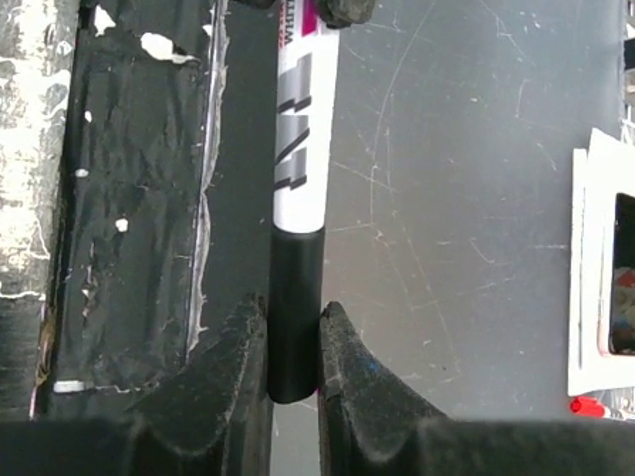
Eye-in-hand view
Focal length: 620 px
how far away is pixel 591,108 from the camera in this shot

55.8 centimeters

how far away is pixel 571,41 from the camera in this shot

53.9 centimeters

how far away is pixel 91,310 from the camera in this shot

27.7 centimeters

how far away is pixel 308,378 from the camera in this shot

12.8 centimeters

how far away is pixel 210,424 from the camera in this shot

7.3 centimeters

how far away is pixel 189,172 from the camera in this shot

30.8 centimeters

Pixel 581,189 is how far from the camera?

54.0 centimeters

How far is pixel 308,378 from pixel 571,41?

50.9 centimeters

